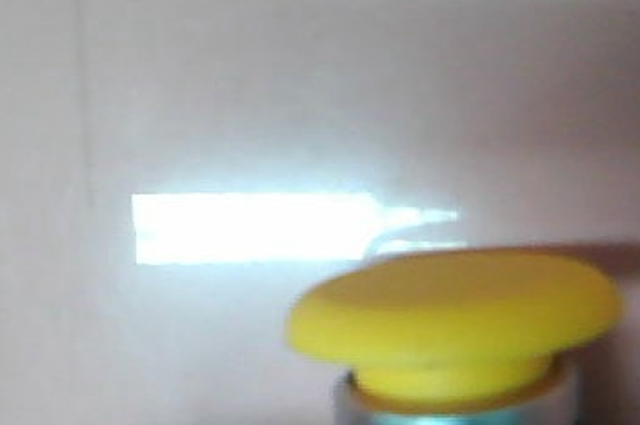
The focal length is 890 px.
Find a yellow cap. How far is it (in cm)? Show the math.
Location: (440, 329)
Edge pixels: (295, 347), (618, 311)
Size in pixels = √((618 − 295)² + (347 − 311)²) = 325 px
Actual size ≈ 3.6 cm
Depth = focal length × actual size / size in pixels = 890 × 3.6 / 325 = 9.9 cm
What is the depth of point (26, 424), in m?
0.135
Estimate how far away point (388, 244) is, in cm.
12.6
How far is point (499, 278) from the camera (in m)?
0.101
